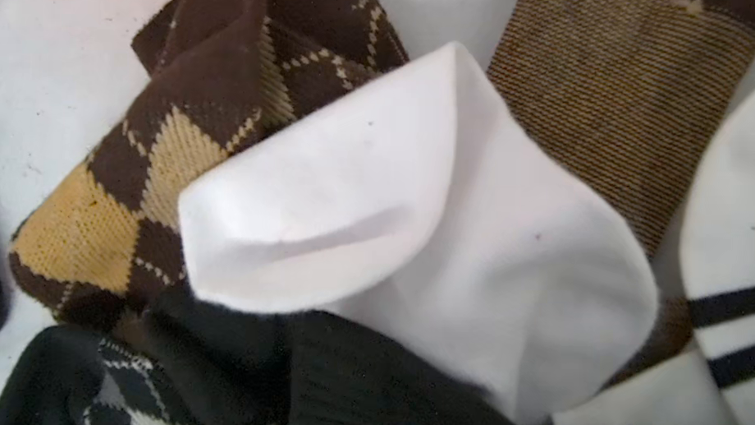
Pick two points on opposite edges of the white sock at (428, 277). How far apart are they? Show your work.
Real size ≈ 9.3 cm
Endpoints: (288, 127), (553, 411)
Apparent size = √((553 − 288)² + (411 − 127)²) = 388 px
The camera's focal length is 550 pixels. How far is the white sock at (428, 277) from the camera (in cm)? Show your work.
Distance from the camera = focal length × real size / apparent size = 550 × 9.3 / 388 = 13.2 cm
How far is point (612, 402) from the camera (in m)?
0.135
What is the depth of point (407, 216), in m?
0.127
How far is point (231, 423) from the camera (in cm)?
14.7
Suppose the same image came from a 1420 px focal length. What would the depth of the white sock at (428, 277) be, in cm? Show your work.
Distance from the camera = focal length × real size / apparent size = 1420 × 9.3 / 388 = 34.0 cm
